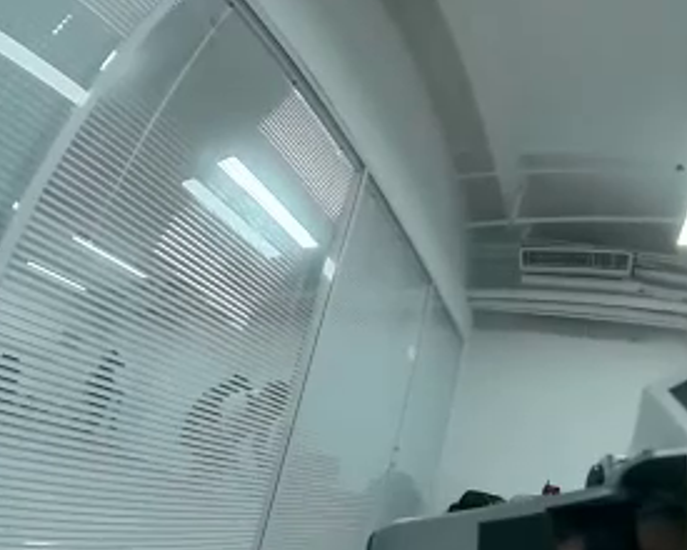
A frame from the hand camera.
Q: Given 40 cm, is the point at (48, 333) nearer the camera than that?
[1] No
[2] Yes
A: 1
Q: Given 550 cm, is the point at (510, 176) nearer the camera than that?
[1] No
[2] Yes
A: 2
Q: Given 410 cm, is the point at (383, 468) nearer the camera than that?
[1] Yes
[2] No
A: 1
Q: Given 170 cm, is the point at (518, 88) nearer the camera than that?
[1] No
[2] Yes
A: 1
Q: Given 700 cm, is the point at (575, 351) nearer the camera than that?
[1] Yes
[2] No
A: 1
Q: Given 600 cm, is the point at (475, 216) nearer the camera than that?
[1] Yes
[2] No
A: 1
